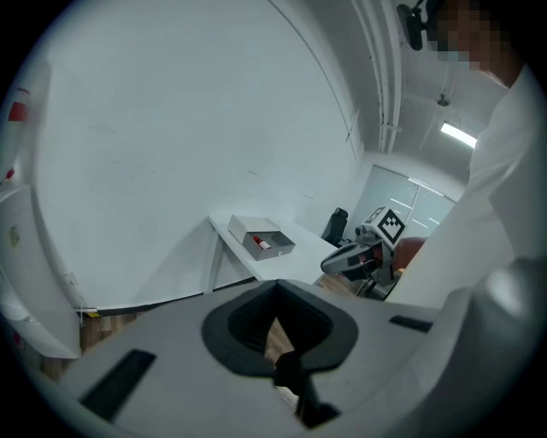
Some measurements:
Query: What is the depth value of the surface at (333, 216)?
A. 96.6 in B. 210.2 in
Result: A
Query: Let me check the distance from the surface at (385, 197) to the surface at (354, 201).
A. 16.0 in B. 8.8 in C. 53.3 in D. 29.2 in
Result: D
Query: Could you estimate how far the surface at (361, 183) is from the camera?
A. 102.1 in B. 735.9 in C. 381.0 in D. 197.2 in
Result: A
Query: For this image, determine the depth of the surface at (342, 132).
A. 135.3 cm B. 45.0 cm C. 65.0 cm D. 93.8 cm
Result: A
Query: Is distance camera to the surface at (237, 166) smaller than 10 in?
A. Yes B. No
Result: B
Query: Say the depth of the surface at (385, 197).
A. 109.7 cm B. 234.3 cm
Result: B
